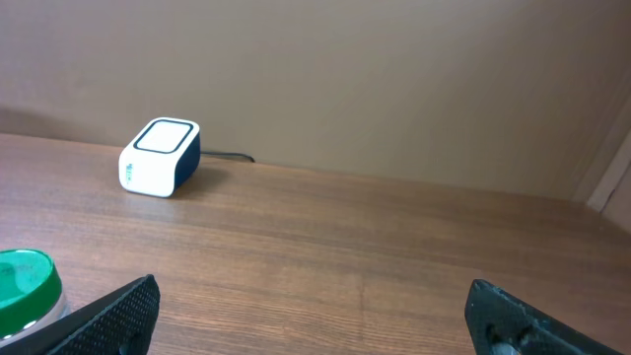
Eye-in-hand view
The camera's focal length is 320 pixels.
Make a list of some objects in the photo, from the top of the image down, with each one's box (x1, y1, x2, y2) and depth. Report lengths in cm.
- white and blue speaker: [118, 117, 200, 197], 48.1 cm
- green lid jar: [0, 249, 69, 348], 20.6 cm

